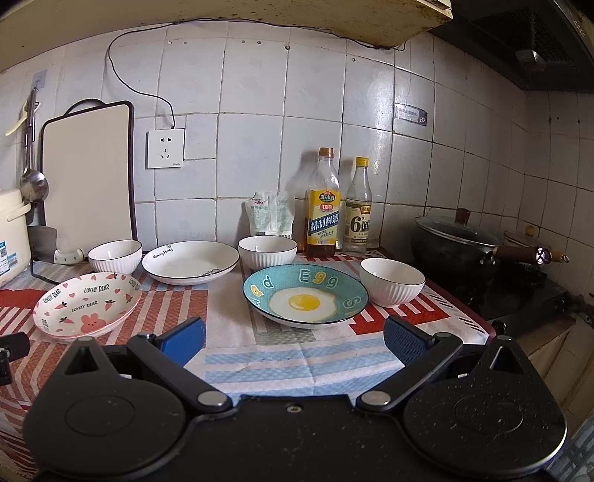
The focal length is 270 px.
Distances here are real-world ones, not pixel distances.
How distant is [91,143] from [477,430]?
0.730 metres

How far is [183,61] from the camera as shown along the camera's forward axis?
1.585 ft

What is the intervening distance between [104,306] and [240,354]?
0.252m

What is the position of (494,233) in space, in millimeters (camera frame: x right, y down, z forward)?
(818, -98, 906)

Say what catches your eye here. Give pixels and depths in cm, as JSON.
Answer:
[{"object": "egg plate", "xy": [305, 295], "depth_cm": 46.7}]

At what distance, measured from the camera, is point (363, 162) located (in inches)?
24.86

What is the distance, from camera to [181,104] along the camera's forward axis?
1.719 ft

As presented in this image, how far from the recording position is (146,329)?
347mm

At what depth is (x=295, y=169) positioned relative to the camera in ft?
2.129

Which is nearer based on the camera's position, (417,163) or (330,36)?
(330,36)

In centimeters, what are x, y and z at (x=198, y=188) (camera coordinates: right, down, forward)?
(-22.2, -16.2, 60.8)

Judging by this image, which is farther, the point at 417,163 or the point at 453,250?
the point at 417,163

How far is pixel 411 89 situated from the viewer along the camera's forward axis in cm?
63.3

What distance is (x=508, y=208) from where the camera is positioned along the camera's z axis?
2.915 ft

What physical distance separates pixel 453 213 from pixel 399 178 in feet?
0.882

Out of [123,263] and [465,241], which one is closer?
[123,263]

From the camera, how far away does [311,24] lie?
0.482 m

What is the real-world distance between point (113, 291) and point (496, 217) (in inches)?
49.27
